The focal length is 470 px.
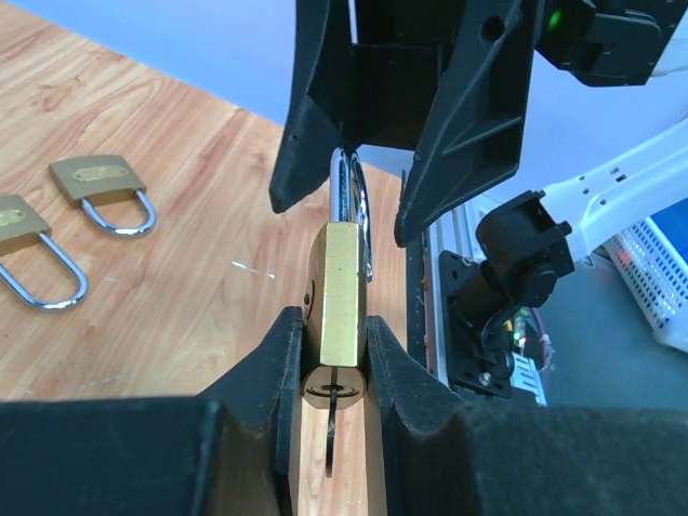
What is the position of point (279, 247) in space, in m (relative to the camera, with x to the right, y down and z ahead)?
(-0.066, -0.011, 0.482)

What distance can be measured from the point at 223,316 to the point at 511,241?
26.5cm

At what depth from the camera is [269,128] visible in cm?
64.3

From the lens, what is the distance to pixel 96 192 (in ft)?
1.338

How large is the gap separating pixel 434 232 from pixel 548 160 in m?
0.243

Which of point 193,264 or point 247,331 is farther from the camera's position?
point 193,264

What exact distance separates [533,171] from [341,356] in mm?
718

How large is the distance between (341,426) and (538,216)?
0.843ft

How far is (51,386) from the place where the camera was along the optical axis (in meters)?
0.297

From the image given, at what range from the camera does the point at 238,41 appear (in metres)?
0.658

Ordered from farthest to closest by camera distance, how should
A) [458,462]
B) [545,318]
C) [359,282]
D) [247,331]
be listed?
[545,318]
[247,331]
[359,282]
[458,462]

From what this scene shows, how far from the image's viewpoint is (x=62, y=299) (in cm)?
34.2

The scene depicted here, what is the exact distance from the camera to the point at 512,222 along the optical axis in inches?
17.18

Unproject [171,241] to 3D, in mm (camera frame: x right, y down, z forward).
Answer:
(-157, -15, 425)

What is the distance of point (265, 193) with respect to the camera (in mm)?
535

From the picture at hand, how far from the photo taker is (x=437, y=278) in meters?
0.552

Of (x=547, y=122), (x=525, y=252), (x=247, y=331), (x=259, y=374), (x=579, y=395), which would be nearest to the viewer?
(x=259, y=374)

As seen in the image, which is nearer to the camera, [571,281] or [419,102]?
[419,102]

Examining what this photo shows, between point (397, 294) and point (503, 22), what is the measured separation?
365mm

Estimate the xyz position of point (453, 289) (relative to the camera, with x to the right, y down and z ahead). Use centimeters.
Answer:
(12.7, 3.6, 54.0)

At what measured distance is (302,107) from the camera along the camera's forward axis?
19.4 cm

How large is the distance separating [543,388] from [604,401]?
3.47 inches

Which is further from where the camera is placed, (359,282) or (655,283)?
(655,283)
